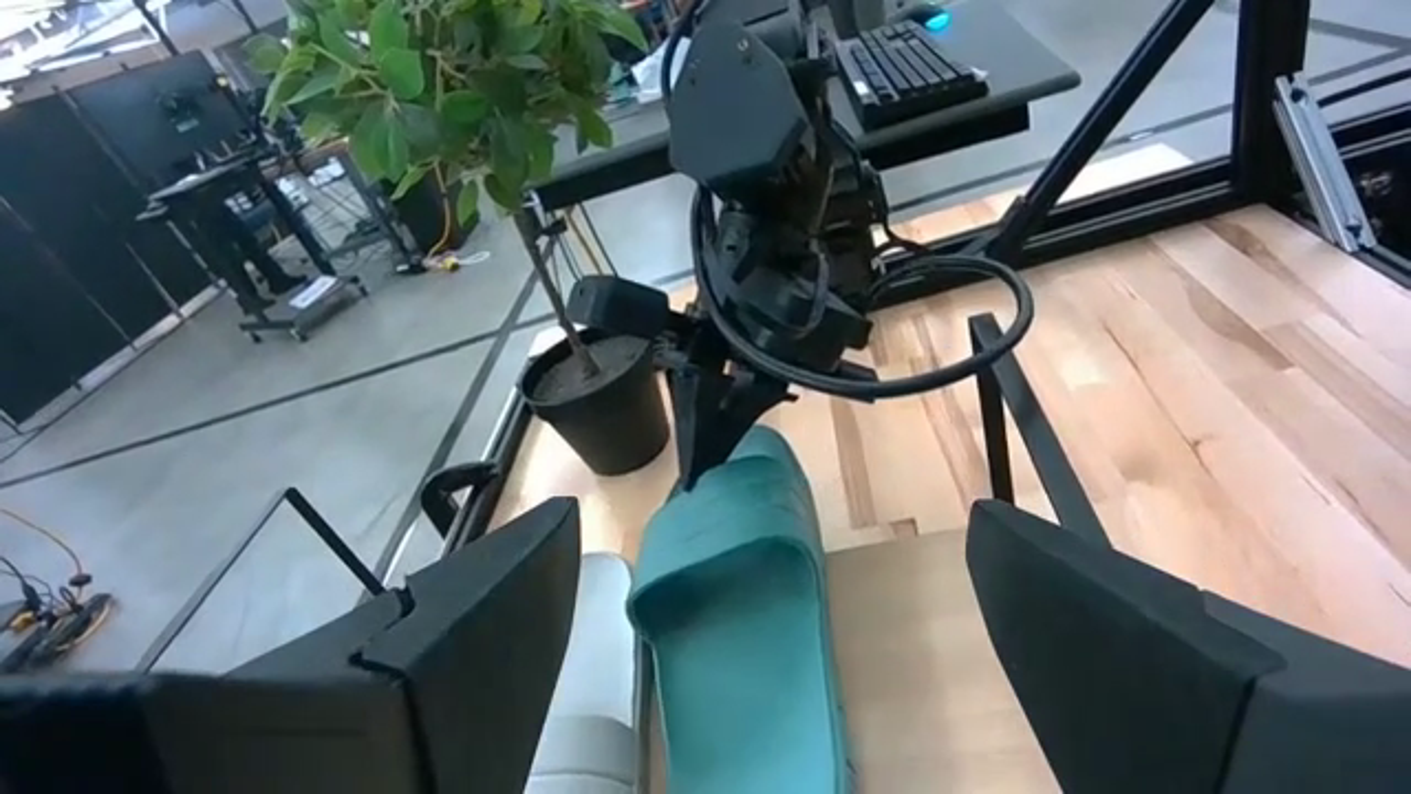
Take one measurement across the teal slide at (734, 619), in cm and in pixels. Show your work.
True span ≈ 9.8 cm
Endpoints: (638, 632), (826, 607)
Span in pixels = √((826 - 638)² + (632 - 607)²) = 190 px
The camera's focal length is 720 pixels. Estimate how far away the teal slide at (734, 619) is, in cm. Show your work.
Depth = focal length · true span / span in pixels = 720 · 9.8 / 190 = 37.1 cm
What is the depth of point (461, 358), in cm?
313.6
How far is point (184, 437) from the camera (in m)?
3.49
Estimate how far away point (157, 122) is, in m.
3.62
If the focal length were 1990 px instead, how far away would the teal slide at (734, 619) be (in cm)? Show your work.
Depth = focal length · true span / span in pixels = 1990 · 9.8 / 190 = 102.6 cm
